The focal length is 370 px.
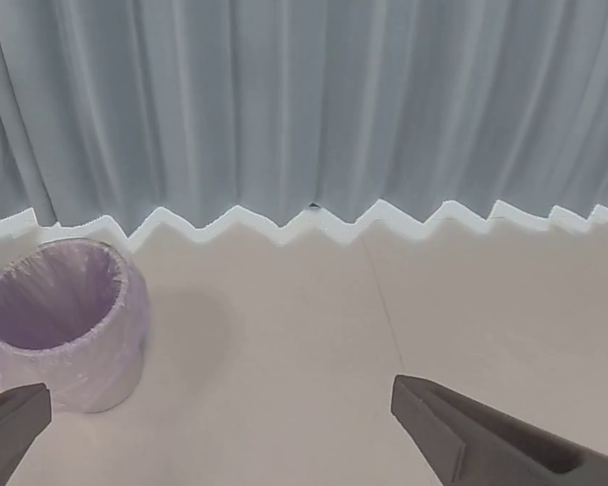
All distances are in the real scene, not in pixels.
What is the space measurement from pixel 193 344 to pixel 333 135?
0.539m

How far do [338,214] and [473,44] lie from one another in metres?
0.500

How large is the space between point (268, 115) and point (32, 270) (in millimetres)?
548

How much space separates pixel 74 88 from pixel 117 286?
508 mm

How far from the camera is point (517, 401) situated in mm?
639

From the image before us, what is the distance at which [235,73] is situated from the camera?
73.8cm

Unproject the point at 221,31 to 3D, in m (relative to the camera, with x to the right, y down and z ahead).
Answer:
(-0.154, -0.427, 0.665)

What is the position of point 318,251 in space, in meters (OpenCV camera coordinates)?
(0.034, 0.021, 0.906)

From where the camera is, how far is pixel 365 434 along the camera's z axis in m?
0.589

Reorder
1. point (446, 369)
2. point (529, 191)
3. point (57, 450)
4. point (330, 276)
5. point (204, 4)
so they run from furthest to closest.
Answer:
point (529, 191) > point (330, 276) > point (446, 369) > point (204, 4) > point (57, 450)

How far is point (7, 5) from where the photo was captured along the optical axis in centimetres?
48.3

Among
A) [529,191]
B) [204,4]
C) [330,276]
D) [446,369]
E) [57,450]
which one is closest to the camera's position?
[57,450]

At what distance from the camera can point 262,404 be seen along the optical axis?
615 millimetres

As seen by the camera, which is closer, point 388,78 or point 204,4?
point 204,4

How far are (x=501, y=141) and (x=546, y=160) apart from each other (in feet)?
0.552

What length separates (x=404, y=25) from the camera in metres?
0.649

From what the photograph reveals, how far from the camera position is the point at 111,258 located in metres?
0.520

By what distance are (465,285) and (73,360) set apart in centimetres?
78.7

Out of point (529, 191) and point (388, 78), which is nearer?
point (388, 78)

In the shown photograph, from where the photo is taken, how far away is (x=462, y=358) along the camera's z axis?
70.1 cm

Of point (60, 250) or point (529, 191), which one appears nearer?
point (60, 250)

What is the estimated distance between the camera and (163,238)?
890 millimetres

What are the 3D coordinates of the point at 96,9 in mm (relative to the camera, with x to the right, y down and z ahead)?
(-387, -453, 556)
